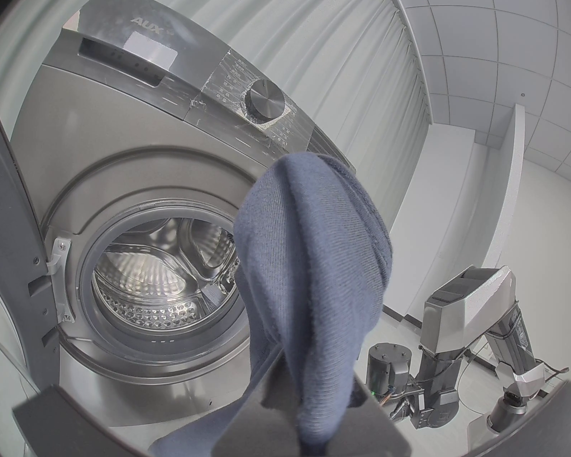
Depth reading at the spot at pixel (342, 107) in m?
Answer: Maybe 1.040 m.
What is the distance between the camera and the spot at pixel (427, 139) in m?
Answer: About 2.138 m from the camera.
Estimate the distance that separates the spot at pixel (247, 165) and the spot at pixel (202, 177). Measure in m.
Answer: Around 0.067 m.
